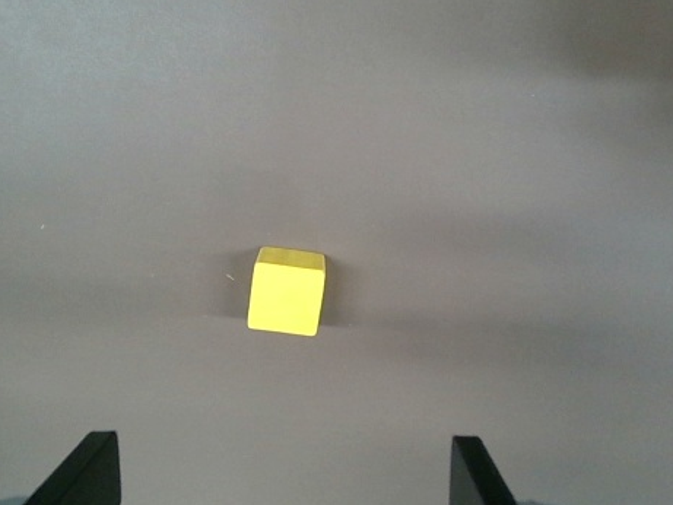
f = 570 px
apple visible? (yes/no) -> No
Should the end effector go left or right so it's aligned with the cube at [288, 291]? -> Left
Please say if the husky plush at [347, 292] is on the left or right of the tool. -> Not in view
